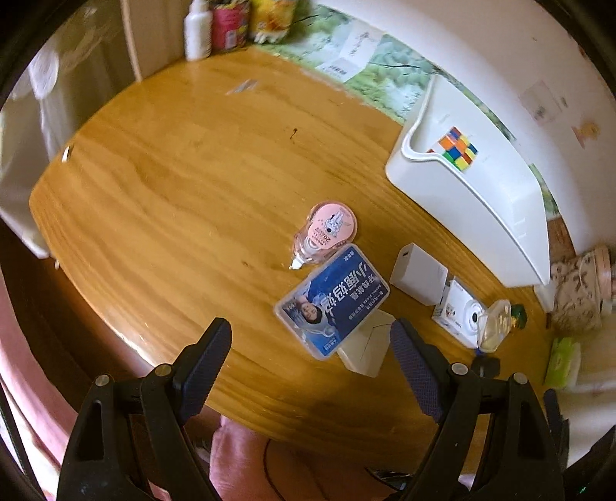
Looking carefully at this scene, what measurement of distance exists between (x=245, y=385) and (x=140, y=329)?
0.362 feet

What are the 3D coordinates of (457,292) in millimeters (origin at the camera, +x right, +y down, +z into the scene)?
(177, 41, 239)

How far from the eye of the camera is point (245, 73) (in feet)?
0.89

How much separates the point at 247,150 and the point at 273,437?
0.30 m

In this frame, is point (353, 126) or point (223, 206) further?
point (353, 126)

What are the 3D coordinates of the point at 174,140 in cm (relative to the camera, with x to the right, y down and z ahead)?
(-15.6, -13.8, 22.1)

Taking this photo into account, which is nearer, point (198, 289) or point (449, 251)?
point (198, 289)

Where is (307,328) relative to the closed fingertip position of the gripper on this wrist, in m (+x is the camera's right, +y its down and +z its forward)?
(0.000, 0.019, 0.046)

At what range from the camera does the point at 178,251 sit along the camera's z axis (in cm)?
19.7

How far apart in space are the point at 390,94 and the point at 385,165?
0.20 meters

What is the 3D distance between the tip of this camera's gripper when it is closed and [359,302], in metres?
0.07

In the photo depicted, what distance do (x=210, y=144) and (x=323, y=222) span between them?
15.9 cm

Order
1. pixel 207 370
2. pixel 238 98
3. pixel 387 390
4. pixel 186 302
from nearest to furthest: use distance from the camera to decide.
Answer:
pixel 207 370
pixel 186 302
pixel 387 390
pixel 238 98

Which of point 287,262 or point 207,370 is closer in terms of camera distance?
point 207,370

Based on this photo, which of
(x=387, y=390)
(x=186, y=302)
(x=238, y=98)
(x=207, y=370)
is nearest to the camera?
(x=207, y=370)

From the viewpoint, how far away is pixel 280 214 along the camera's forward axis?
0.23 metres

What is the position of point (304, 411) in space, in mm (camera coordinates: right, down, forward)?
(-4, 145, 190)

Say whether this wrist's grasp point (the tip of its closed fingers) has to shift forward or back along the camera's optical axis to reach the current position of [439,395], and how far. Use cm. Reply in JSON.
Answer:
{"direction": "back", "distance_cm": 7.0}

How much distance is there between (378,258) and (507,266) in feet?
0.69

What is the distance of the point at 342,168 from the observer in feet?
0.86

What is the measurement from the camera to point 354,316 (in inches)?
7.34

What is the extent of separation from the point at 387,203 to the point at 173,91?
33.8 centimetres

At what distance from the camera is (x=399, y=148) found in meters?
0.23

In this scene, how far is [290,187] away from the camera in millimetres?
240

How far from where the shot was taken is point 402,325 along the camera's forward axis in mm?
100

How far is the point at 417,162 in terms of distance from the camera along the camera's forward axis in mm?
213

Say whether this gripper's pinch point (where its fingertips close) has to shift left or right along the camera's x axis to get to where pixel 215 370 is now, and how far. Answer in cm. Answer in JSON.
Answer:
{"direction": "left", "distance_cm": 4.0}
